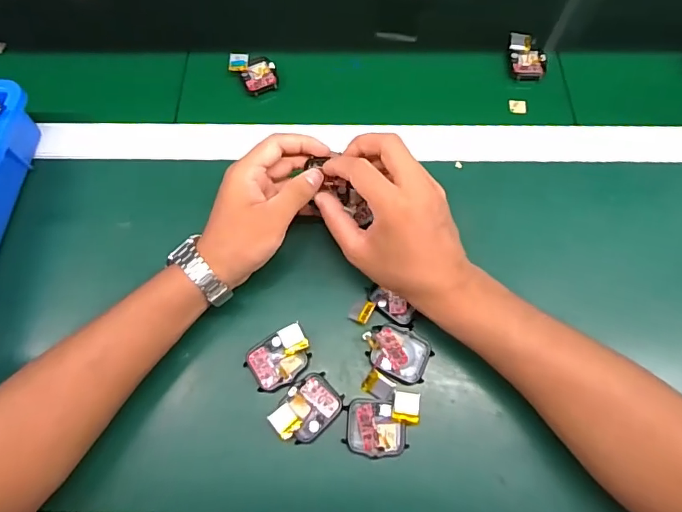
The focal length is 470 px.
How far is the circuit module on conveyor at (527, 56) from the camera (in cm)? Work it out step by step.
Endpoints: (527, 34), (527, 80)
True span: about 5.0 cm
Span in pixels = 80 - 34 = 46 px
Distance = focal length * true span / span in pixels = 470 * 5.0 / 46 = 51.1 cm
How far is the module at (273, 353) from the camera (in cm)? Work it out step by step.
Endpoints: (253, 375), (309, 341)
True span: about 5.2 cm
Span in pixels = sqrt((309 - 253)^2 + (375 - 341)^2) = 66 px
Distance = focal length * true span / span in pixels = 470 * 5.2 / 66 = 37.0 cm
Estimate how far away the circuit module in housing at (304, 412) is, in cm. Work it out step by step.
Endpoints: (279, 437), (331, 385)
True span: about 5.5 cm
Span in pixels = sqrt((331 - 279)^2 + (437 - 385)^2) = 74 px
Distance = focal length * true span / span in pixels = 470 * 5.5 / 74 = 34.9 cm
